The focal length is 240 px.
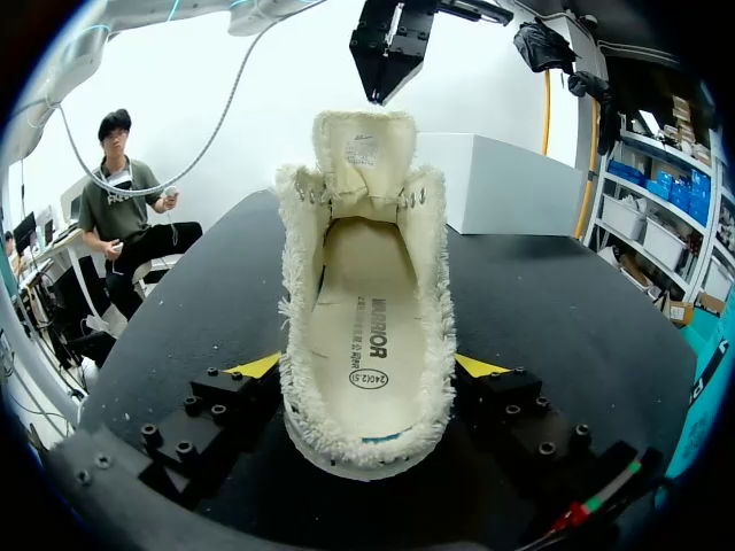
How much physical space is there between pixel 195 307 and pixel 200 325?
28 mm

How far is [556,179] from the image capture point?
29.6 centimetres

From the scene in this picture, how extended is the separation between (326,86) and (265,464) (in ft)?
4.79

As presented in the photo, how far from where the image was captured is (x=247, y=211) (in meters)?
0.41

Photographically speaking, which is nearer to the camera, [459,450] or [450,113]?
[459,450]

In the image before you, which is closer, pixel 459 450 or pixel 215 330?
pixel 459 450

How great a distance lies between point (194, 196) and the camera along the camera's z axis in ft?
4.13

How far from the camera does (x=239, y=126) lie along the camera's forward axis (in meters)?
1.08

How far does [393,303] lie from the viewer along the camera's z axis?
5.61 inches

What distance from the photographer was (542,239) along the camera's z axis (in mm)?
335

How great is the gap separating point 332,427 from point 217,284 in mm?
193

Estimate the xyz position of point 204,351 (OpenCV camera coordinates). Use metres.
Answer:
(-0.110, 0.052, 0.129)

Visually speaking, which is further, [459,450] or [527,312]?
[527,312]

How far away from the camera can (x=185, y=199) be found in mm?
1253

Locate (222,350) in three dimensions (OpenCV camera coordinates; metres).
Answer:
(-0.096, 0.051, 0.132)

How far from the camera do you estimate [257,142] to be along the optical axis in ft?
3.76

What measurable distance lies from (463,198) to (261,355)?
304mm

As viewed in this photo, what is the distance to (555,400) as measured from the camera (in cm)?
10.0

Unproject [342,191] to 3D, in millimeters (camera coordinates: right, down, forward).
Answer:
(-18, -57, 159)

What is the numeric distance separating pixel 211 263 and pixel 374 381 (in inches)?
9.17

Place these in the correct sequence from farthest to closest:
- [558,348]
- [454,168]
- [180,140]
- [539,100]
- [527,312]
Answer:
[180,140]
[539,100]
[454,168]
[527,312]
[558,348]

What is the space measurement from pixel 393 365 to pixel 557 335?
14.8cm

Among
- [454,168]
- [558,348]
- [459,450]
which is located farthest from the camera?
[454,168]
